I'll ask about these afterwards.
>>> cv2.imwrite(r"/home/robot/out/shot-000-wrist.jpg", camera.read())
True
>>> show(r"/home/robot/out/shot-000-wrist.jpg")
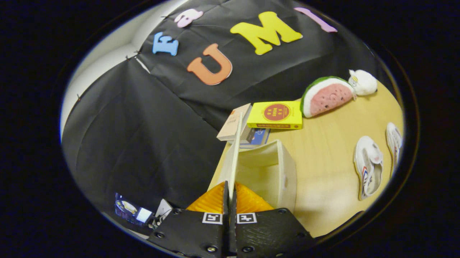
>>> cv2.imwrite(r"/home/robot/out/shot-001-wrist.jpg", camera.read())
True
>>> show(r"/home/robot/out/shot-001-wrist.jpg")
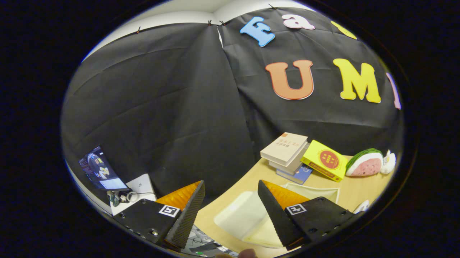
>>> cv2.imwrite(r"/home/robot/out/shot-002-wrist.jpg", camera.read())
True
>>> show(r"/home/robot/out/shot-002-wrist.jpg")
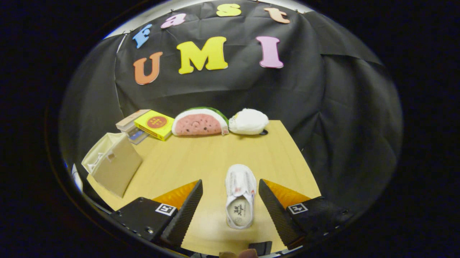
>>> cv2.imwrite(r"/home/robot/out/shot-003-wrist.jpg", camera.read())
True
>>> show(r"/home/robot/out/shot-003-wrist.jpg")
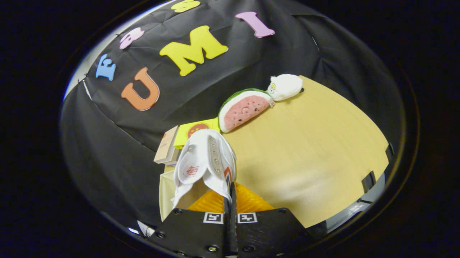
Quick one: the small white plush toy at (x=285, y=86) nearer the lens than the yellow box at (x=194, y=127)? Yes.
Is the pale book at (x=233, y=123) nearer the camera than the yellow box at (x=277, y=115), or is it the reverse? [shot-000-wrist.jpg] The yellow box.
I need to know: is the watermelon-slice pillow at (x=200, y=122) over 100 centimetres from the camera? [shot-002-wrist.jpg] No.
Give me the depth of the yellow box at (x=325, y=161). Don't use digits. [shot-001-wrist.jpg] Forty centimetres.
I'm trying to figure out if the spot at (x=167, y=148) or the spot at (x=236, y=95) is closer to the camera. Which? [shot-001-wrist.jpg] The spot at (x=167, y=148).
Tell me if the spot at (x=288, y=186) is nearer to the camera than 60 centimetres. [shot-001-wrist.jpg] Yes.
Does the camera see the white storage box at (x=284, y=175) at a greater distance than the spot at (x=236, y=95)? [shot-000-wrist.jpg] No.
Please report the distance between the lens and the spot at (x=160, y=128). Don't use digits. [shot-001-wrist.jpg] Sixty-one centimetres.
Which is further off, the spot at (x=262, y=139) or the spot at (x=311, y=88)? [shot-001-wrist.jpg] The spot at (x=262, y=139).
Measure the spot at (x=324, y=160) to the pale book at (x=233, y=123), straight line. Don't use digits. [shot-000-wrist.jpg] Fifty-two centimetres.
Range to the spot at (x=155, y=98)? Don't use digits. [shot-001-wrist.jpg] Fifty-six centimetres.
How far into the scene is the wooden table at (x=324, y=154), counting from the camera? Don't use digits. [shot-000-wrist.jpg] Thirty-one centimetres.
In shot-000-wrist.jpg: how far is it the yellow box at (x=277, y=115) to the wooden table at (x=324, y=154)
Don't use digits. Thirty-one centimetres.
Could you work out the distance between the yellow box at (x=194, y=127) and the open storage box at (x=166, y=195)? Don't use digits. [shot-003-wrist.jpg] Forty-three centimetres.
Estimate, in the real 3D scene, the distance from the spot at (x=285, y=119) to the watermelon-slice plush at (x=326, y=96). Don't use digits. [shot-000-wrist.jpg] Twenty-four centimetres.
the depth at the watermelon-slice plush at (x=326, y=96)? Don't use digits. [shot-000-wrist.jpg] Thirty-four centimetres.
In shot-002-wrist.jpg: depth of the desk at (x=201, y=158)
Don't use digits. Forty-three centimetres.
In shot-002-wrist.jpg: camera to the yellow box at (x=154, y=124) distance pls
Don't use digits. Fifty-six centimetres.
